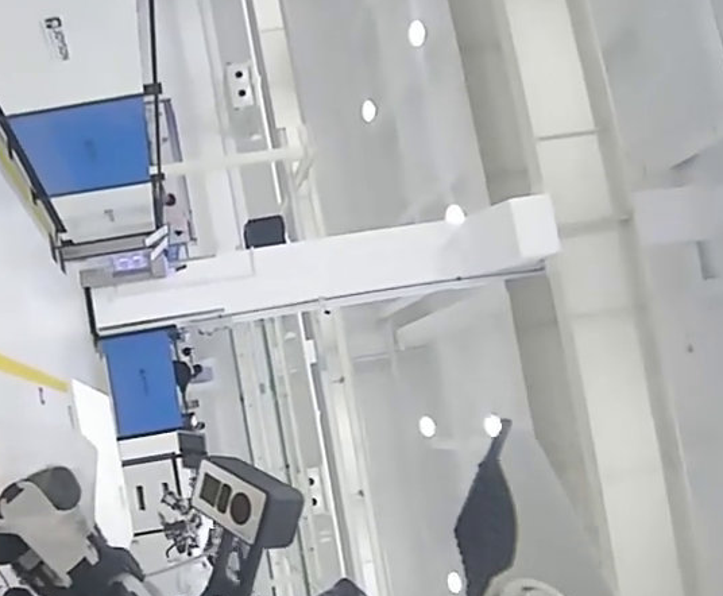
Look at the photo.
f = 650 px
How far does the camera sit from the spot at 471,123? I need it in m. 6.50 m.
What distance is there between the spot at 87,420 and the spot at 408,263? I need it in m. 4.93 m.
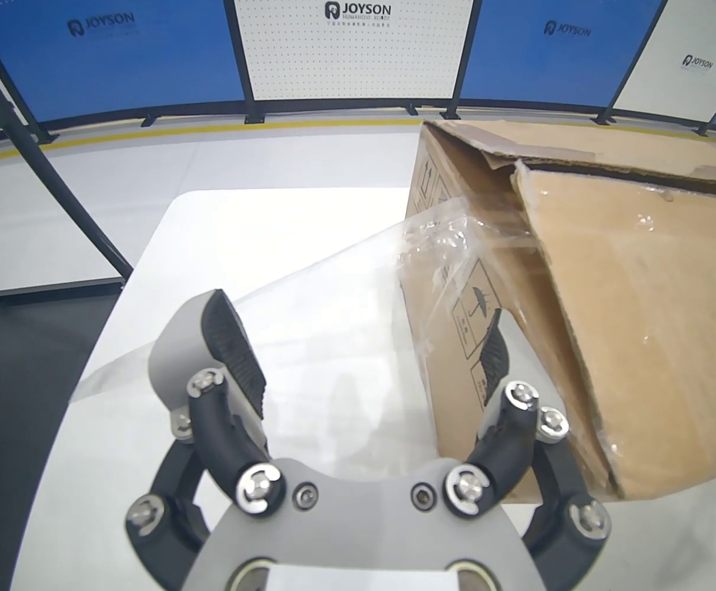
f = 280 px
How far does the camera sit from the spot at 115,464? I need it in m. 0.21 m.
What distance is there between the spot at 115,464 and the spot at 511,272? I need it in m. 0.30 m.
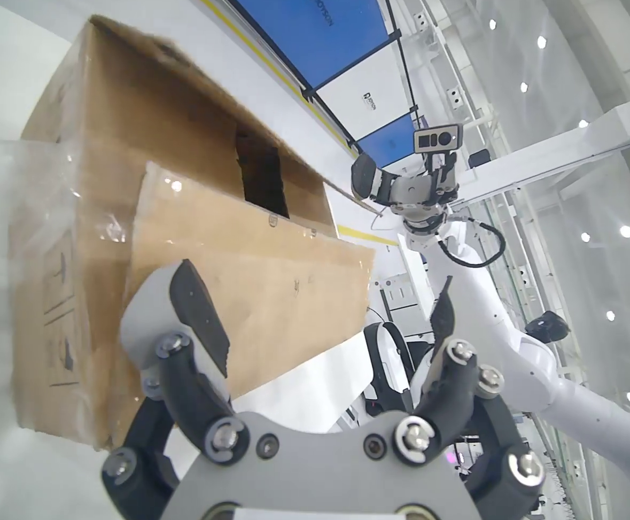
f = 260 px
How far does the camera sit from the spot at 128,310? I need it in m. 0.09 m.
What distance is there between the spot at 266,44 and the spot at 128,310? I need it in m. 2.94 m.
